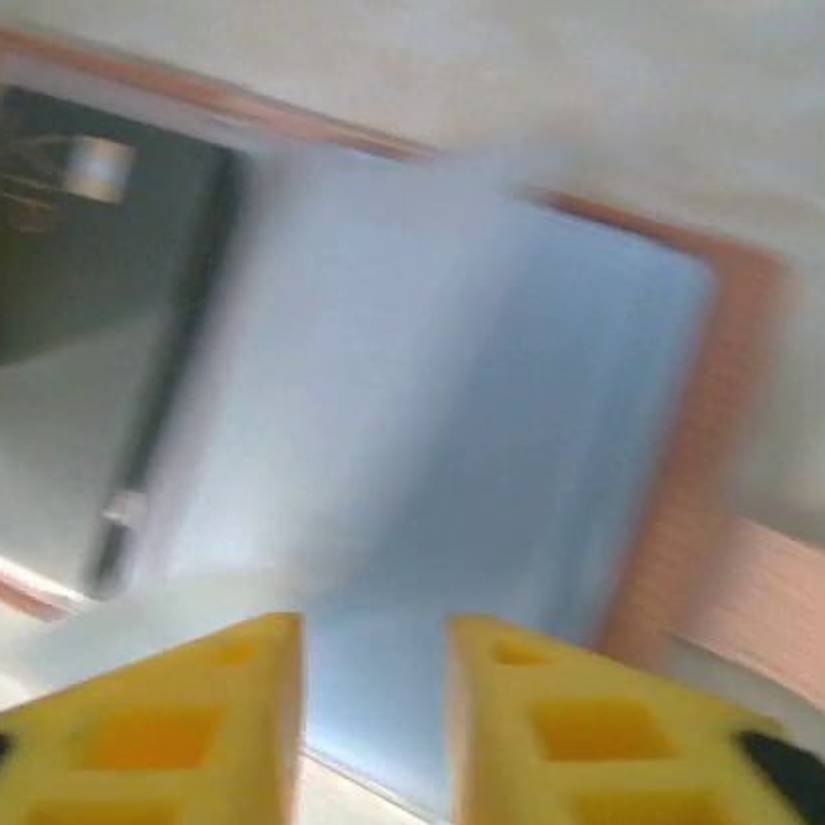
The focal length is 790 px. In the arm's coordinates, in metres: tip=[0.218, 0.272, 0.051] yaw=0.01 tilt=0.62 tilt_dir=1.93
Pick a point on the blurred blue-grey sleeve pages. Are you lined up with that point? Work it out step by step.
Blurred blue-grey sleeve pages: pixel (456, 412)
Where the gripper would land if lowered straight down: (419, 606)
Gap right in the image ≈ 0.006 m
Gap up in the image ≈ 0.030 m
Image right, in the arm's axes = (cos(yaw), sin(yaw)) = (cos(0.01), sin(0.01)) = (1.000, 0.010)
Image up, in the arm's axes = (-sin(yaw), cos(yaw)) = (-0.010, 1.000)
Move = gap right × image right + gap up × image up = 0.006 × (1.000, 0.010) + 0.030 × (-0.010, 1.000) = (0.006, 0.030) m
Target = tip + move = (0.218, 0.272) + (0.006, 0.030) = (0.224, 0.302) m
Distance to move = √(0.006² + 0.030²) = 0.031 m
Lined up (within 0.02 m)? 0.031 ≥ 0.02, so no
